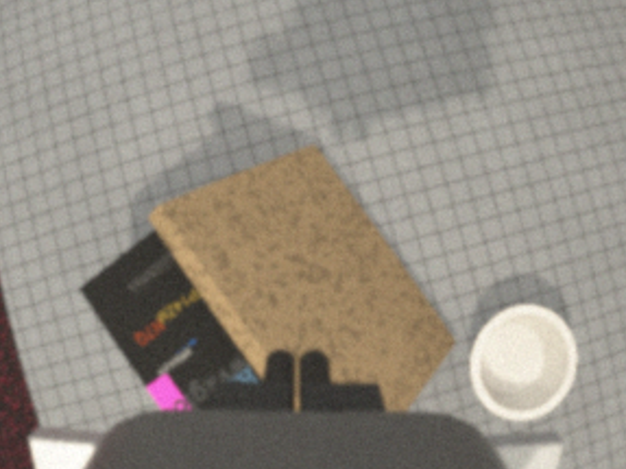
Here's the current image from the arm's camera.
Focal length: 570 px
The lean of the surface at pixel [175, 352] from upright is 90 deg.
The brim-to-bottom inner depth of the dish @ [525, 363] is 0.02 m.
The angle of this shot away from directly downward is 5 deg.
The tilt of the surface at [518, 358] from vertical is 90 deg.
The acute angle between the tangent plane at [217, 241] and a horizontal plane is 48 deg.
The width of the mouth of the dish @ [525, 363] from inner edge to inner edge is 0.05 m.
